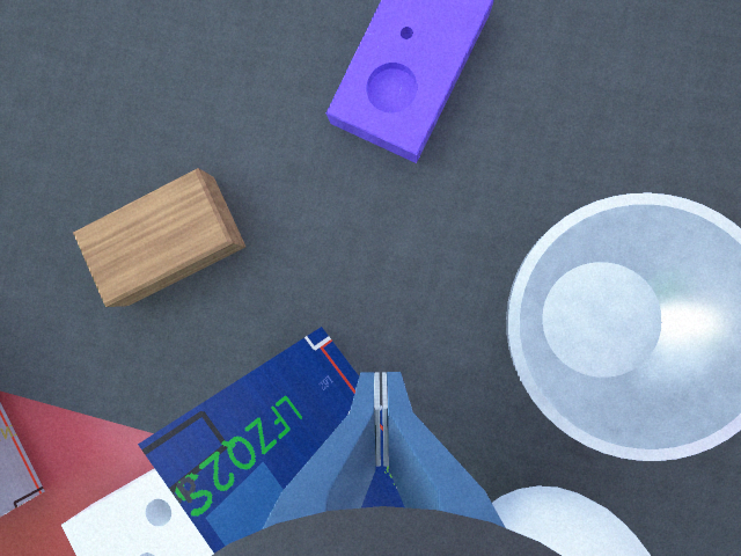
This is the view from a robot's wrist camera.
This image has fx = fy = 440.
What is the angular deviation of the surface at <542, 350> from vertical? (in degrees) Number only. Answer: 42
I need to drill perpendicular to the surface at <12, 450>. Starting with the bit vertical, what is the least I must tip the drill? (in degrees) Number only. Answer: 90
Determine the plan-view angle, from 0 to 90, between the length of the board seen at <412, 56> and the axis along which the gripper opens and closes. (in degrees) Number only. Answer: 63
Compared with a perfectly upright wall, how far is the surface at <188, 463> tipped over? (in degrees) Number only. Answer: 22
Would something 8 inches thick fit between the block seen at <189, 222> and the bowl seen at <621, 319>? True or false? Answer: False
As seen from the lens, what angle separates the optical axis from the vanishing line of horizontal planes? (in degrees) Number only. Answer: 85
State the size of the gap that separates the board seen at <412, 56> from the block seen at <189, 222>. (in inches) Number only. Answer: 2
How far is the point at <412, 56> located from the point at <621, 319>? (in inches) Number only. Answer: 5
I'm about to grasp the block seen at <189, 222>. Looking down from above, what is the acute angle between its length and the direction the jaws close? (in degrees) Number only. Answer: 25
